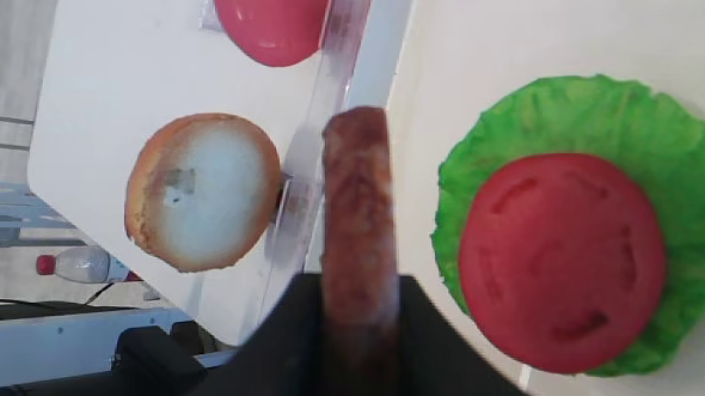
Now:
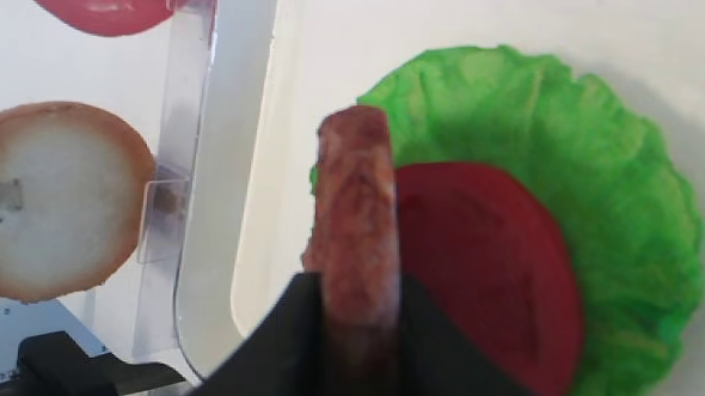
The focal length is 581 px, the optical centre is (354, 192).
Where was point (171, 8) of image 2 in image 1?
[318, 49]
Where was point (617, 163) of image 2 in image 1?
[684, 151]
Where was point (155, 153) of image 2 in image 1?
[282, 163]
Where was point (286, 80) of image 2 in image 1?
[405, 105]
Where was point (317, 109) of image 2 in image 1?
[432, 126]
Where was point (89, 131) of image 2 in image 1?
[242, 138]
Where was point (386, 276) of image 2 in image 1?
moved
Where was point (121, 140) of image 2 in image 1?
[262, 148]
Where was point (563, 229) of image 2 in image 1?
[644, 198]
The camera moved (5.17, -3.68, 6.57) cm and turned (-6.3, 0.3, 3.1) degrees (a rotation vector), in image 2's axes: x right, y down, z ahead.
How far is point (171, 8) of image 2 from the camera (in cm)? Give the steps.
Match in image 1: (318, 49)
Lens distortion: small
Corrected for the turn = (318, 49) rotated by (6.3, -0.3, -3.1) degrees = (304, -19)
Parallax in x = 304 - 171 = 133 px
Pixels from centre = 304 - 354 = -50 px
Depth = (focal length × move right - pixels from centre × move ahead) / parallax = (581 × 5.17 - (-50) × 6.57) / 133 = (3003.77 - (-328.5)) / 133 = 3332.27 / 133 = 25.1 cm
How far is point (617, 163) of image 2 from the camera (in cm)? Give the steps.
Match in image 1: (684, 151)
Lens distortion: small
Corrected for the turn = (684, 151) rotated by (6.3, -0.3, -3.1) degrees = (681, 68)
Parallax in y = 68 - 163 = -95 px
Pixels from centre = 68 - 192 = -124 px
Depth = (focal length × move down - pixels from centre × move ahead) / parallax = (581 × (-3.68) - (-124) × 6.57) / (-95) = (-2138.08 - (-814.68)) / (-95) = -1323.4 / (-95) = 13.9 cm
